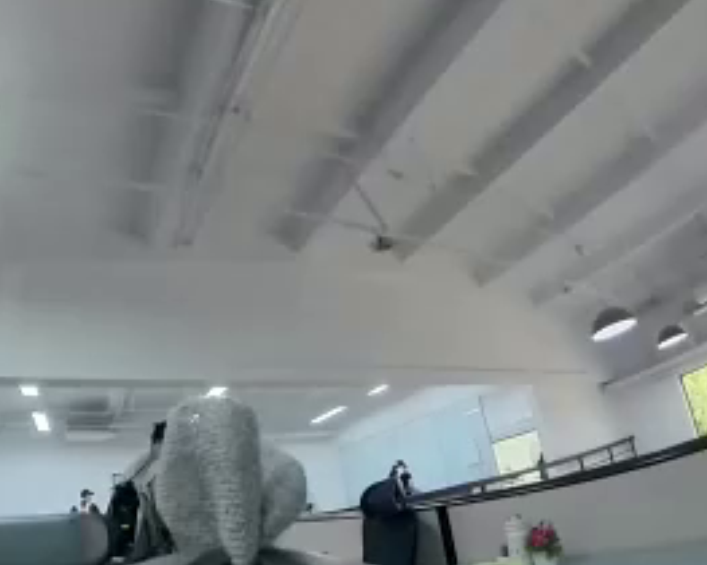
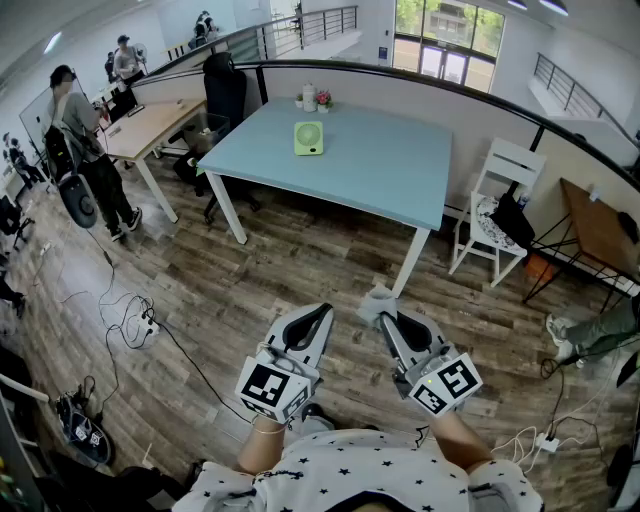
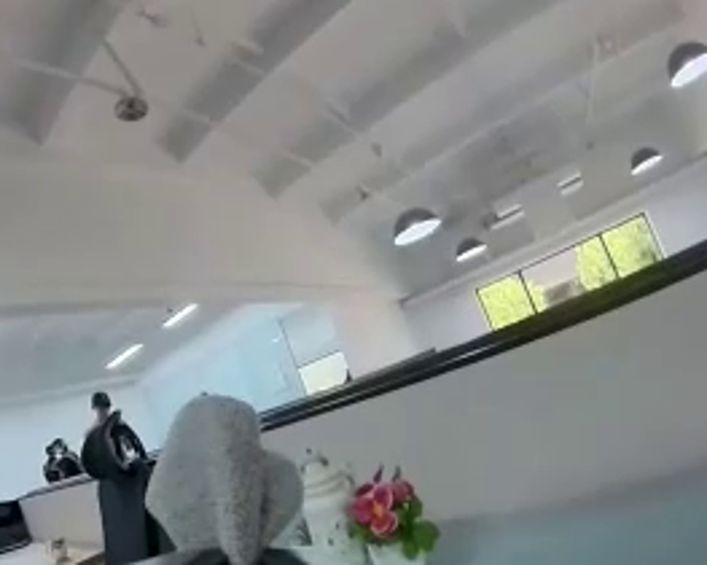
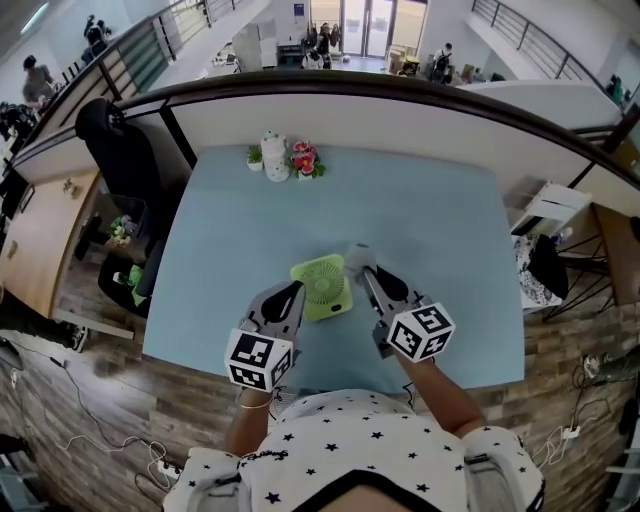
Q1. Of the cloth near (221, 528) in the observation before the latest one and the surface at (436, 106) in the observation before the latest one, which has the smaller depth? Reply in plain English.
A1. In the depth comparison of the cloth near (221, 528) in the observation before the latest one and the surface at (436, 106) in the observation before the latest one, the closer one is the cloth near (221, 528) in the observation before the latest one.

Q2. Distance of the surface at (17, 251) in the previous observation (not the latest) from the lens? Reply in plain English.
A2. Measured from the camera, the surface at (17, 251) in the previous observation (not the latest) is 202 centimetres away.

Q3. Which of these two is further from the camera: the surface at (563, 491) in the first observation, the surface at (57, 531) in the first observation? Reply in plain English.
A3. Between the surface at (563, 491) in the first observation and the surface at (57, 531) in the first observation, the object deeper in the scene is the surface at (563, 491) in the first observation.

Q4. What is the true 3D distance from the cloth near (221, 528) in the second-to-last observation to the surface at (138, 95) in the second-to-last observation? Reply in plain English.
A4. The actual distance between the cloth near (221, 528) in the second-to-last observation and the surface at (138, 95) in the second-to-last observation is close to 255 centimetres.

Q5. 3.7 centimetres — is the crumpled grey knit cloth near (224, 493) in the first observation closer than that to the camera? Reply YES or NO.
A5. NO

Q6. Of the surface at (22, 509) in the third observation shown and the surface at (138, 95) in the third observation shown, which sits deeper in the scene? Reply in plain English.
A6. Depth comparison of the surface at (22, 509) in the third observation shown and the surface at (138, 95) in the third observation shown: the farther is the surface at (138, 95) in the third observation shown.

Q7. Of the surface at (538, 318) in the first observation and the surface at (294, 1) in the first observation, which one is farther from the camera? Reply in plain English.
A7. Comparing how far the surface at (294, 1) in the first observation and the surface at (538, 318) in the first observation are from the camera, the farther is the surface at (538, 318) in the first observation.

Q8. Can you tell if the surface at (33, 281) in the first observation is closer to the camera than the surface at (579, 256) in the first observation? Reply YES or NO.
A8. YES

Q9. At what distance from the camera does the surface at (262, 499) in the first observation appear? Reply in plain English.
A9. The camera sees the surface at (262, 499) in the first observation at a depth of 10 centimetres.

